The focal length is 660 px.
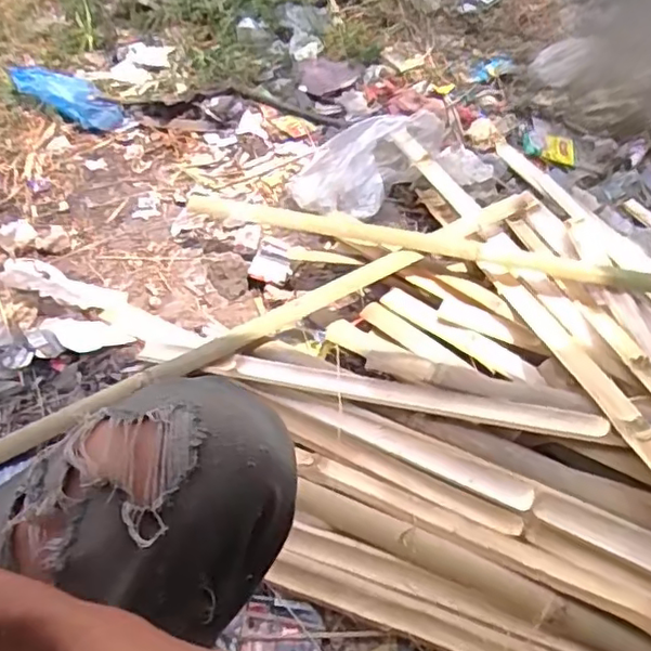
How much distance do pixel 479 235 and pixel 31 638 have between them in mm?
884

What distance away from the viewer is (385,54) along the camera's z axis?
151.2 centimetres

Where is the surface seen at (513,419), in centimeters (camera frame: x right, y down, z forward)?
(23.4, 11.7, 81.9)

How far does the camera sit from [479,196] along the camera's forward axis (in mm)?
1226

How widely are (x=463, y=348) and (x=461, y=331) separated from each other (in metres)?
0.025

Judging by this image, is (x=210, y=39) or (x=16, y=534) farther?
(x=210, y=39)

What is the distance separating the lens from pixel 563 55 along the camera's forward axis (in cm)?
149.7

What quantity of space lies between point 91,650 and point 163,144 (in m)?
1.144

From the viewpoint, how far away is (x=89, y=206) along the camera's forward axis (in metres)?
1.164

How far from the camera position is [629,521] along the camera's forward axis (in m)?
0.749

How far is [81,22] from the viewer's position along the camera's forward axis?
138.5cm

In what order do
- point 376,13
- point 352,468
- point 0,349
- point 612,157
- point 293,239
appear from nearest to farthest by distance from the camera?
point 352,468 → point 0,349 → point 293,239 → point 612,157 → point 376,13

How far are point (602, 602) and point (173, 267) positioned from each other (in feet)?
2.539

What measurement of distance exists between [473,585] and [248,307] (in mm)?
543

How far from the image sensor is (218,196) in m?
1.215

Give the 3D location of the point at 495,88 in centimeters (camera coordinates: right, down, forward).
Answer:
(38.4, -53.6, 149.1)

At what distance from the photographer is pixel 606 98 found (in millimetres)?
1438

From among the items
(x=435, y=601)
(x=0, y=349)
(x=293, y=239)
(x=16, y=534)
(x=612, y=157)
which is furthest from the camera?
(x=612, y=157)

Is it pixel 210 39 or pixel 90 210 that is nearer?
pixel 90 210

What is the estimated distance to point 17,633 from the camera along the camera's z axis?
0.298m

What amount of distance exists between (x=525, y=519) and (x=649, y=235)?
2.215 ft

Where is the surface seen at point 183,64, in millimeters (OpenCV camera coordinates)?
(-315, -580, 1456)

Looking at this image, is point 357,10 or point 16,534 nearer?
point 16,534
